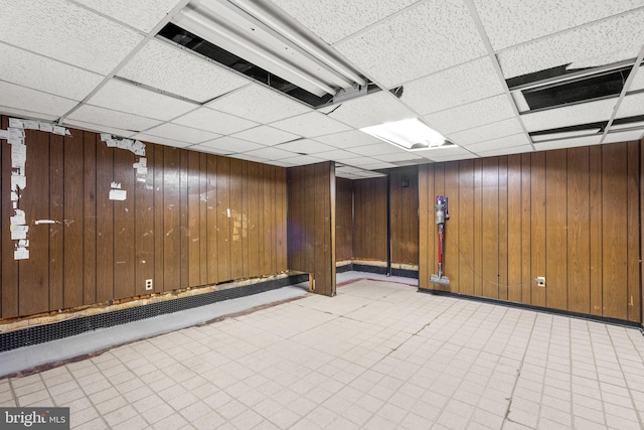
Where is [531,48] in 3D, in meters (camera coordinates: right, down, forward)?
(1.32, -1.04, 1.88)

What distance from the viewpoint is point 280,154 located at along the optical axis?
5.00m

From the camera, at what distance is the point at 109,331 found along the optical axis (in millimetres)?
3783

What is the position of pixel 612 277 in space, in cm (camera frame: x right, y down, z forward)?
(406, 87, 418)

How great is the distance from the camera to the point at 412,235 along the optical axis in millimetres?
7336

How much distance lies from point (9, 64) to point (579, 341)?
6.00 meters

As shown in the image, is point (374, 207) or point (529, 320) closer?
point (529, 320)

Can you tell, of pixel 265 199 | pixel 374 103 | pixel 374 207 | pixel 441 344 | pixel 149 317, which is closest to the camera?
pixel 374 103

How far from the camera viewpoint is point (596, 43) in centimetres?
182

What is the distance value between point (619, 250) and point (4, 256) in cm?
758

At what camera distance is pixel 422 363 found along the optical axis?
302cm

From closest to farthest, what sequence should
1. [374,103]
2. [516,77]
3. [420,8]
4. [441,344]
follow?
[420,8] → [516,77] → [374,103] → [441,344]

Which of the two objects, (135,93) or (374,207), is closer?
(135,93)

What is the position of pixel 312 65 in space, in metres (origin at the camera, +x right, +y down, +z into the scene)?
(-0.07, -1.10, 2.21)

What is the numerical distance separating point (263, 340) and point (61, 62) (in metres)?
3.14

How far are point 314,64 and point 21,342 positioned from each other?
424cm

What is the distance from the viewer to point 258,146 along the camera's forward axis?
4.44 meters

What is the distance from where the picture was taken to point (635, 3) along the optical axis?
147 centimetres

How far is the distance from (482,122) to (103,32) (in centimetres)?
341

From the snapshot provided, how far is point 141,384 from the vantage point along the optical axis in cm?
262

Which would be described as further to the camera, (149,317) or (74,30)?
(149,317)

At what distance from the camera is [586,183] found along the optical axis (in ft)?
14.3

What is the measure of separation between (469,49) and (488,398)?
2631 millimetres
